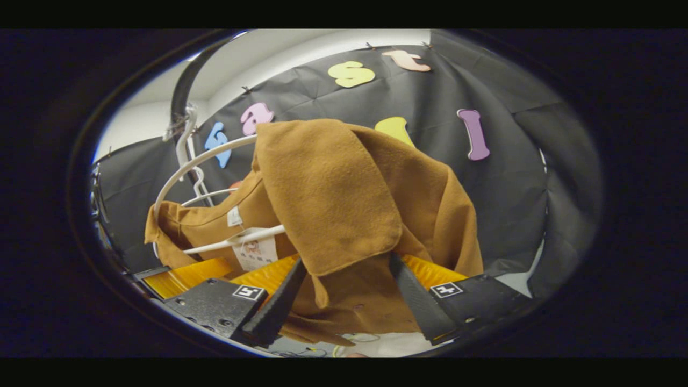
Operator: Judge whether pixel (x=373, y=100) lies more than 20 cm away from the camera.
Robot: Yes.
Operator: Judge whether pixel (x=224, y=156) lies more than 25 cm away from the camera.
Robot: Yes.
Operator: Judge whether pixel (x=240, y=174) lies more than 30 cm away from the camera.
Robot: Yes.
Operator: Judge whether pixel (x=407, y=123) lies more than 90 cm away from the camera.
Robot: No.
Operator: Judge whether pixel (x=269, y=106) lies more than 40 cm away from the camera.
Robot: Yes.
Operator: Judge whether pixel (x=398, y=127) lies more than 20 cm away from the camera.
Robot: Yes.
